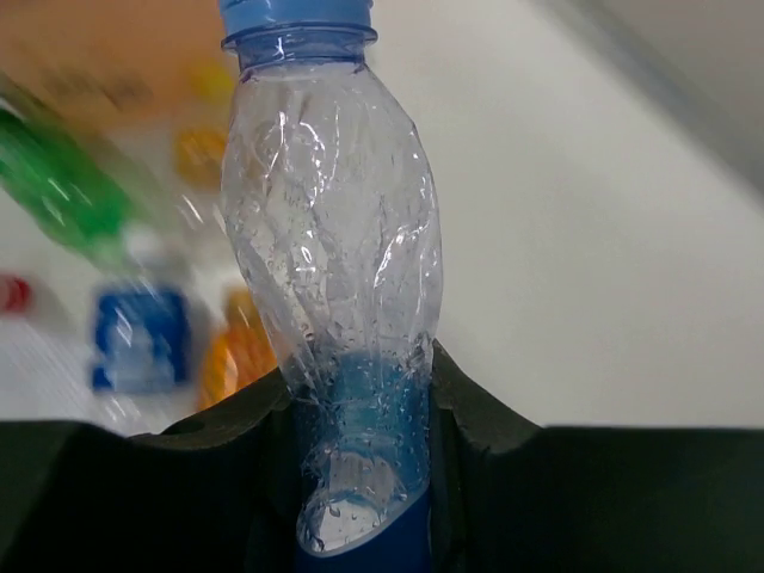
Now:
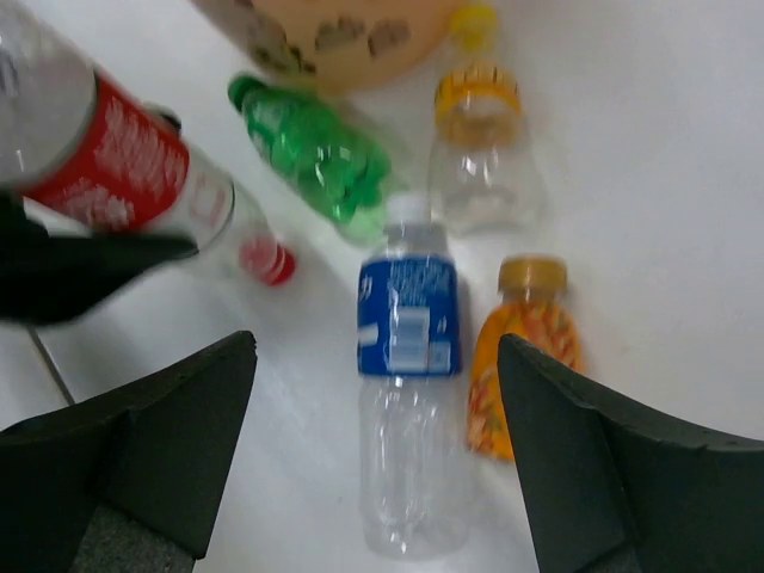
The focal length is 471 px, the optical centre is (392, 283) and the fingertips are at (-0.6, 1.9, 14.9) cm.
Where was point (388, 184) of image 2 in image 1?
[128, 222]
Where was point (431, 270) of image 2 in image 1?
[161, 303]
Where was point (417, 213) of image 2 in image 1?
[155, 252]
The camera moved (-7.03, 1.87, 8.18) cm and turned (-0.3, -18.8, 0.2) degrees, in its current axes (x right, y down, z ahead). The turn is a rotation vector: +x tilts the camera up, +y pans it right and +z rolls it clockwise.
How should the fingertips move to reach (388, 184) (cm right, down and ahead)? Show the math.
Same point in image 1: (128, 222)
Lens distortion: small
Corrected for the turn = (128, 222) rotated by (0.3, 18.8, -0.2) degrees = (305, 227)
Parallax in x = 305 - 388 = -83 px
Pixels from centre = 305 - 392 = -87 px
Depth = (focal length * move right - pixels from centre * move ahead) / parallax = (471 * (-7.03) - (-87) * 8.18) / (-83) = (-3311.13 - (-711.66)) / (-83) = -2599.47 / (-83) = 31.3 cm
Right of the camera = (x - centre x) * depth / focal length = (388 - 392) * 31.3 / 471 = -0.3 cm
Down from the camera = (y - centre y) * depth / focal length = (184 - 283) * 31.3 / 471 = -6.6 cm
From the fingertips = (right, down, depth) - fingertips = (-0.3, -6.6, 31.3) - (-0.6, 1.9, 14.9) = (0.3, -8.5, 16.4) cm
If I closed now, would that point be between the fingertips? no
